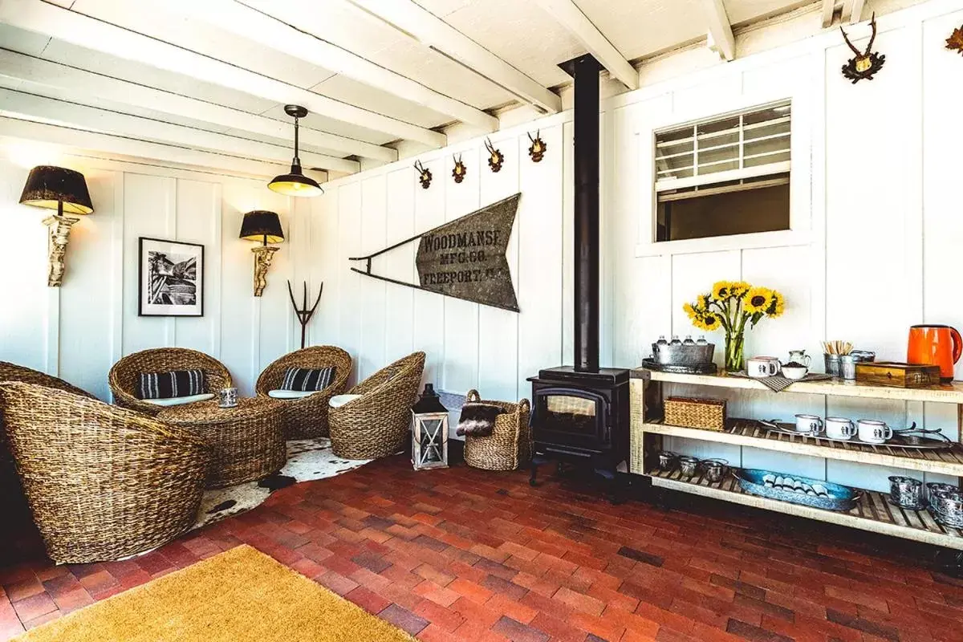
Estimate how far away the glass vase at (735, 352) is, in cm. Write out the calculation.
Edges: (734, 334), (734, 372)
Real size ≈ 23.6 cm
Apparent size = 372 - 334 = 38 px
Focal length ≈ 490 px
Depth = focal length * real size / apparent size = 490 * 23.6 / 38 = 304.3 cm
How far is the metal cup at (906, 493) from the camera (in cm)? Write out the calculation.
Edges: (889, 495), (924, 495)
Real size ≈ 17.9 cm
Apparent size = 924 - 889 = 35 px
Depth = focal length * real size / apparent size = 490 * 17.9 / 35 = 250.6 cm
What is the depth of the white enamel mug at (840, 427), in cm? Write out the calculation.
Edges: (825, 428), (856, 428)
Real size ≈ 16.8 cm
Apparent size = 856 - 825 = 31 px
Depth = focal length * real size / apparent size = 490 * 16.8 / 31 = 265.5 cm
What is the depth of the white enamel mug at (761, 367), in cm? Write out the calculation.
Edges: (745, 368), (780, 367)
Real size ≈ 19.8 cm
Apparent size = sqrt((780 - 745)^2 + (368 - 367)^2) = 35 px
Depth = focal length * real size / apparent size = 490 * 19.8 / 35 = 277.2 cm
